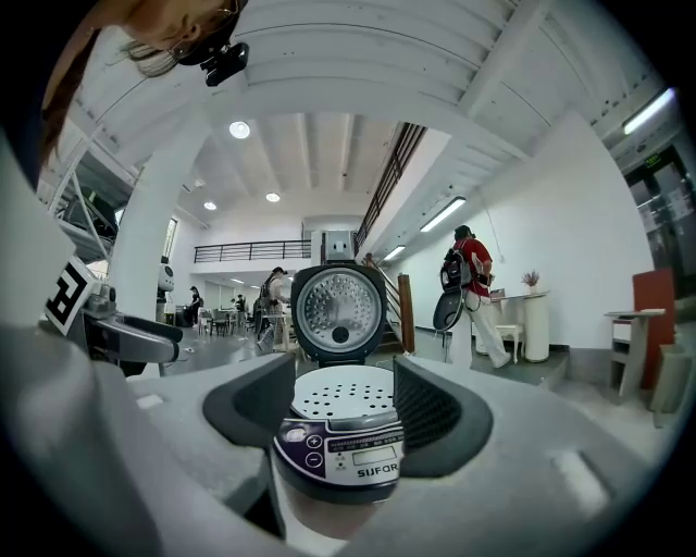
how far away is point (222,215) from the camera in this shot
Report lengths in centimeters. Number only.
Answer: 584.9
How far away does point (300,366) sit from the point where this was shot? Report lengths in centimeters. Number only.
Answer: 207.3
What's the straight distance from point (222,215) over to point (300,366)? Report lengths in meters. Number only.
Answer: 7.042
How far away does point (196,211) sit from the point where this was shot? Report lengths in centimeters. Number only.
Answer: 530.3
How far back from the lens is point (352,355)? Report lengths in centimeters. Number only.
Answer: 42.4
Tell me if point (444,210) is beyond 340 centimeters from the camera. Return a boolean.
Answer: false
